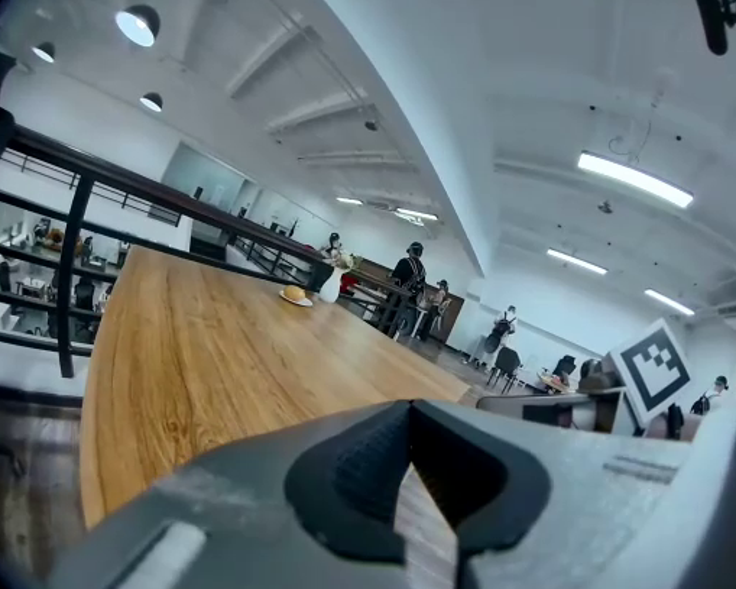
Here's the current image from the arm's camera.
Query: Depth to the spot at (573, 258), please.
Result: approx. 309.1 cm
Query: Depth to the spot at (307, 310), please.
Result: approx. 94.9 cm
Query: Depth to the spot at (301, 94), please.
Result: approx. 356.7 cm
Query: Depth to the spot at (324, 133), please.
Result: approx. 460.8 cm
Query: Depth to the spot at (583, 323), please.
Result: approx. 360.8 cm
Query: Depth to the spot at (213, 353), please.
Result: approx. 39.2 cm
